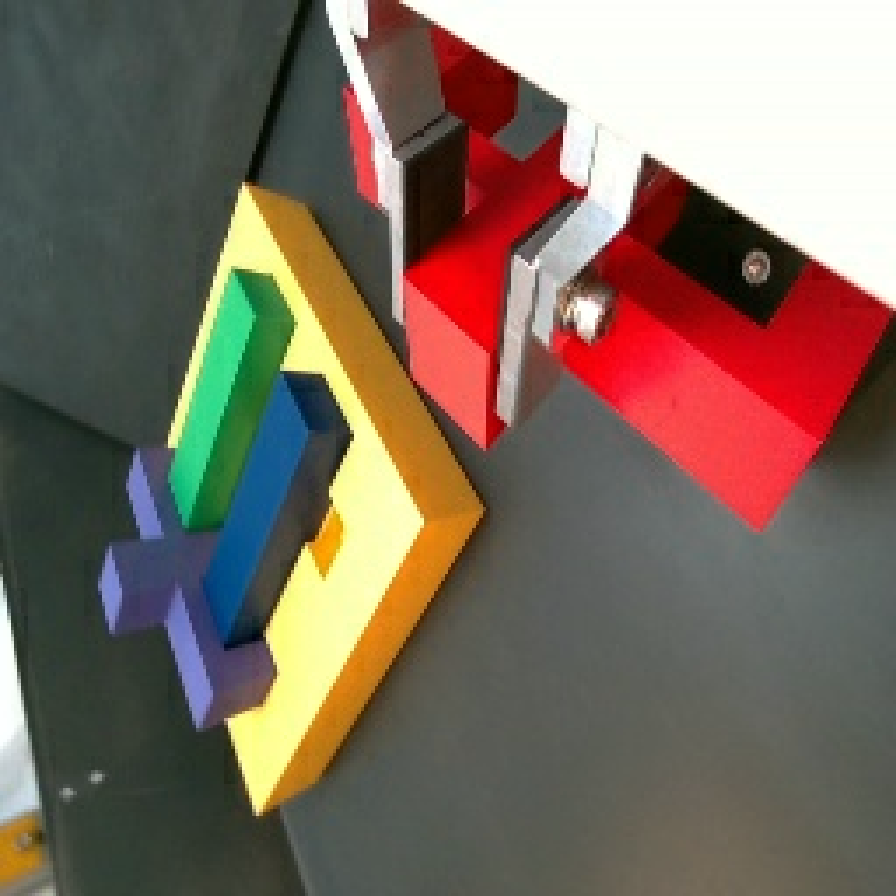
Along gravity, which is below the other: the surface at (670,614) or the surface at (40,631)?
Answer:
surface at (670,614)
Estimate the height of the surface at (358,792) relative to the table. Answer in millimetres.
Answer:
0
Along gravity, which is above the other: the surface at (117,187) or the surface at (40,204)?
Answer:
surface at (40,204)
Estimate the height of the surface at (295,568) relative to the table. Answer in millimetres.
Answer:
53
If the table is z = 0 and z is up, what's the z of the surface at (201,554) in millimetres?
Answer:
75
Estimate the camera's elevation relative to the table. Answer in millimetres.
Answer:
247
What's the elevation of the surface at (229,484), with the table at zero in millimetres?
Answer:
59
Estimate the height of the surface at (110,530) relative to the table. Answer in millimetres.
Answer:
66
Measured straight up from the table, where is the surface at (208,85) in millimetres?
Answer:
43
